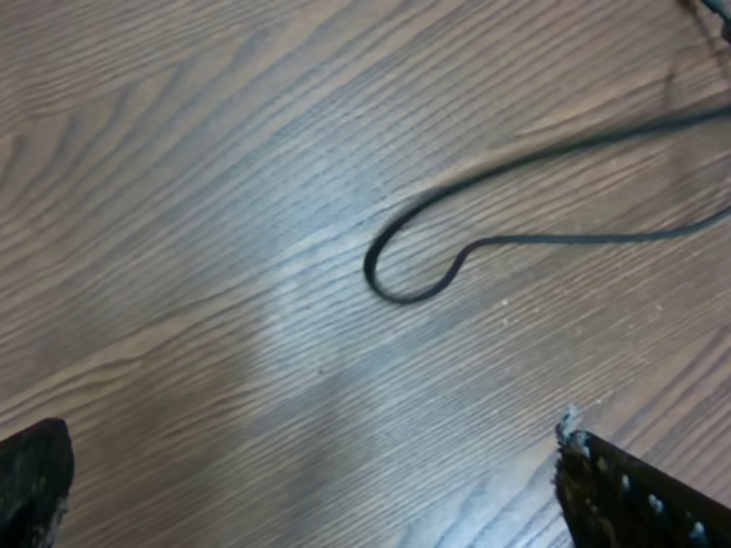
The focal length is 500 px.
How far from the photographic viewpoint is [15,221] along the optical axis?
0.243m

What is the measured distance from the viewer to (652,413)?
1.002 ft

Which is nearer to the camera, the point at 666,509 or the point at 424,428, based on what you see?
the point at 666,509

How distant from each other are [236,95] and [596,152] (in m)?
0.218

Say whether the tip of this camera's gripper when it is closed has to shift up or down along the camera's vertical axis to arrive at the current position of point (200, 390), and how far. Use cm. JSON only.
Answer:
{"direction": "down", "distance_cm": 2.8}

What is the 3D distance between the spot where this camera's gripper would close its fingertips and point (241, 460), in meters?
0.183

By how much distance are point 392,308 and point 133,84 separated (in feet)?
0.620

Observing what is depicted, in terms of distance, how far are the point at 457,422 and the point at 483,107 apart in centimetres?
18.4

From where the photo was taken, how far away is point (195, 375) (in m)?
0.255

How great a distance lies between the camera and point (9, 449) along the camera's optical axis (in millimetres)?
73

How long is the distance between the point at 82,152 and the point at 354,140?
0.486 ft

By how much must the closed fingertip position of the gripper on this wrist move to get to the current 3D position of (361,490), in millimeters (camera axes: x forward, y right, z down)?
(173, 7, 84)

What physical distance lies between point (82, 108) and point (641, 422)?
0.365 meters

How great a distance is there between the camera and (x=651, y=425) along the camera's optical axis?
0.305 metres

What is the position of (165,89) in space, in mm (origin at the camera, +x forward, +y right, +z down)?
(265, -111, -102)

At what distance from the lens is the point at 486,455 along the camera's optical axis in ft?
0.929

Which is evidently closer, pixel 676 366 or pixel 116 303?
pixel 116 303

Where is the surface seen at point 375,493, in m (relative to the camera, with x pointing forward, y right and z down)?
(0.269, 0.005, 0.119)

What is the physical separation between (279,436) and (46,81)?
22.9 centimetres

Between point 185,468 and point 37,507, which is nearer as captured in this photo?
point 37,507

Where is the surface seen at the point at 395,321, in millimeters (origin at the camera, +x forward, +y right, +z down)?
(279, 16, 27)

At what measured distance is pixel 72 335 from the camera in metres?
0.244

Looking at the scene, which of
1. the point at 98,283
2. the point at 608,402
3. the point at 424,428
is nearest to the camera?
the point at 98,283

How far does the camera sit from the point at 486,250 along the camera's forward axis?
0.962ft

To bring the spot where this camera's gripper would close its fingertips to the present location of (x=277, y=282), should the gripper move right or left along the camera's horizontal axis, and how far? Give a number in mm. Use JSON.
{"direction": "left", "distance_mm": 39}

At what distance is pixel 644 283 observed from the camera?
1.022 ft

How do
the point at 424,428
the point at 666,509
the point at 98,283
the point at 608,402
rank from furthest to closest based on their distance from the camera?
1. the point at 608,402
2. the point at 424,428
3. the point at 98,283
4. the point at 666,509
